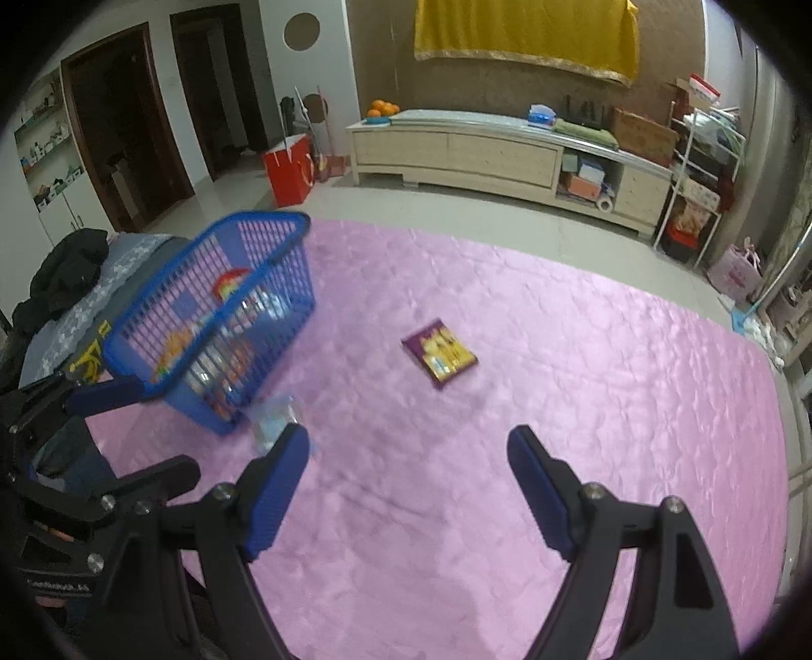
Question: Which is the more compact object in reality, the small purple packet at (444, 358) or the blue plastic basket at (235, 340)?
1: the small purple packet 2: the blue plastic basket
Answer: 1

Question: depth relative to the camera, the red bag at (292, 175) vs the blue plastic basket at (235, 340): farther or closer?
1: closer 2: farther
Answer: 2

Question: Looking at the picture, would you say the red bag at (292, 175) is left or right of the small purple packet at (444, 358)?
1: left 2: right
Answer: 1

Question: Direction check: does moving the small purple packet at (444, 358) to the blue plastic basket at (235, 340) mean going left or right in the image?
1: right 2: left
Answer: 2

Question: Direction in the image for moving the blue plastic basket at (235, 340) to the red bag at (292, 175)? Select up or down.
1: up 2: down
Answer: 1

